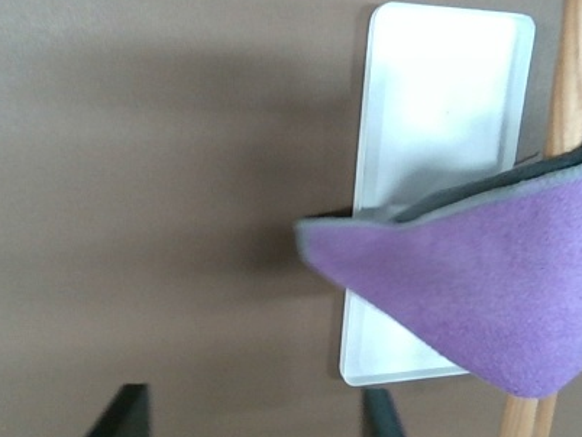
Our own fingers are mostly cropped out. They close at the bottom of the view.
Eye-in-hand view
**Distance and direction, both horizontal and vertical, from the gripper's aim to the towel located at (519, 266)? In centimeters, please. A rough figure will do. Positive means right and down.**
[+10, -4]

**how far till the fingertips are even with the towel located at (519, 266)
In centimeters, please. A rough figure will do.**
7

